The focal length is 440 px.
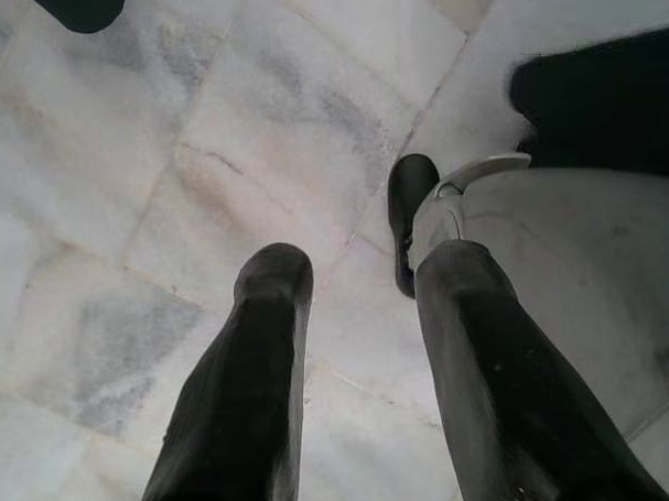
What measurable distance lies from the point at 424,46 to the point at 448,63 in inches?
1.38

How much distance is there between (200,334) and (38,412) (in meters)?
0.264

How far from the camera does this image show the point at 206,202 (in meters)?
0.577

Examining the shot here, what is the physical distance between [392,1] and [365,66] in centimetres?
8.3

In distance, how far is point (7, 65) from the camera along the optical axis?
1.819 feet

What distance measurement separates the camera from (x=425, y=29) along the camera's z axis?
1.778 feet

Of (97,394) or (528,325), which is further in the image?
(97,394)

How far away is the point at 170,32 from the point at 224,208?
0.228 meters

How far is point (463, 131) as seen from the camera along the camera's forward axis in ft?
1.838

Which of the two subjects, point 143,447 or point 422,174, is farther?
point 143,447

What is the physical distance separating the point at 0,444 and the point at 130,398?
20.5 centimetres

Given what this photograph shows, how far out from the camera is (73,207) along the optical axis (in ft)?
1.902

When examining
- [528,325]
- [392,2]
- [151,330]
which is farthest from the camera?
[151,330]

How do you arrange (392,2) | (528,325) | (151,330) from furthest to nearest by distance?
(151,330) > (392,2) > (528,325)

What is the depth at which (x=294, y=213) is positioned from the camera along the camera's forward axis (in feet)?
1.896

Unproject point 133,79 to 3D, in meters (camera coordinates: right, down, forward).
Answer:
(-0.254, -0.216, 0.555)

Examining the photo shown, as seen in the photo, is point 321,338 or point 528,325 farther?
point 321,338

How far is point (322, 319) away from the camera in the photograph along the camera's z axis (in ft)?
1.960

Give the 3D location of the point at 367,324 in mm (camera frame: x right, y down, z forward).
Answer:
(45, 101, 597)

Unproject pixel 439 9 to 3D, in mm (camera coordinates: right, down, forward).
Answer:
(128, -294, 538)

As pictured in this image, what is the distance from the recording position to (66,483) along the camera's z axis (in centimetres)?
63.0

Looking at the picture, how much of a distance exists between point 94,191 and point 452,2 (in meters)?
0.513

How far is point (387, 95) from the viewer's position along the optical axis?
1.821 feet
